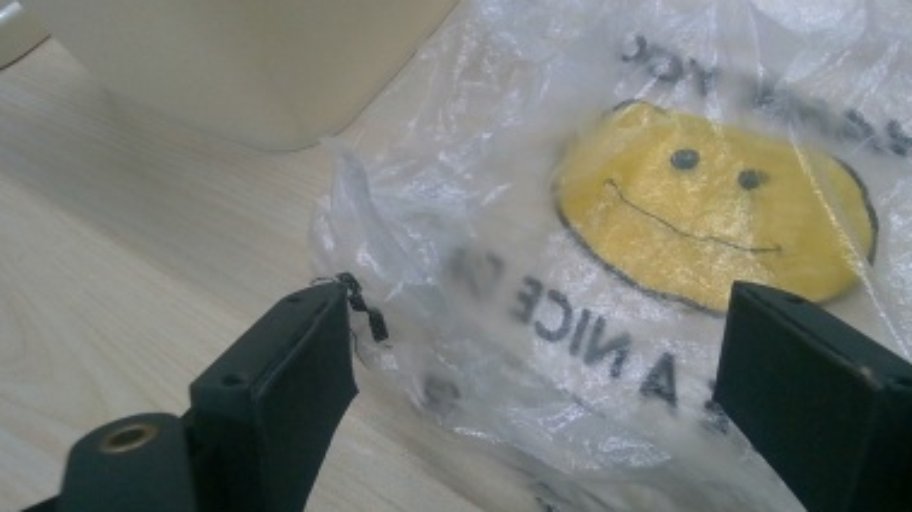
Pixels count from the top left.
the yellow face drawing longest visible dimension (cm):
8.7
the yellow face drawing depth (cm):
15.1
